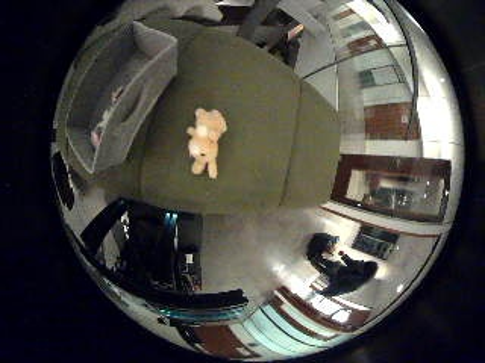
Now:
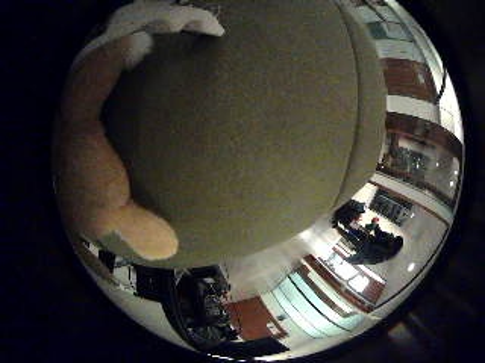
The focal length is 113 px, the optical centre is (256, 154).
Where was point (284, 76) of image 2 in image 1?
[252, 140]
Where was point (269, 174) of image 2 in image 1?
[244, 166]
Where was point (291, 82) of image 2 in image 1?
[254, 141]
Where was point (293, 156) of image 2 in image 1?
[252, 163]
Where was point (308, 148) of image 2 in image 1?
[258, 162]
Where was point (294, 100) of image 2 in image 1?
[254, 147]
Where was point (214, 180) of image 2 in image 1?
[229, 163]
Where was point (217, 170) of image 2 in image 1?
[231, 160]
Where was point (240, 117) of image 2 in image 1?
[239, 149]
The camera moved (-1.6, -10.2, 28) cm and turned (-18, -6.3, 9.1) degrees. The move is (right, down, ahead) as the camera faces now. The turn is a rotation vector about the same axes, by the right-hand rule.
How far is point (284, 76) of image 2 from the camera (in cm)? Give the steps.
Match in image 1: (252, 140)
Lens distortion: too large to triangulate
Depth by eye: about 9.4 cm
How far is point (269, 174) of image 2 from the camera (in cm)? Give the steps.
Match in image 1: (244, 166)
Lens distortion: small
With the camera's turn undone = (244, 166) rotated by (18, 6.3, -9.1) degrees = (256, 131)
Disparity in y = 131 - 174 = -43 px
Pixels from centre = 131 - 154 = -23 px
Depth = (focal length * move down - pixels from centre * move ahead) / disparity = (113 * (-10.2) - (-23) * 28) / (-43) = (-1152.6 - (-644)) / (-43) = -508.6 / (-43) = 11.8 cm
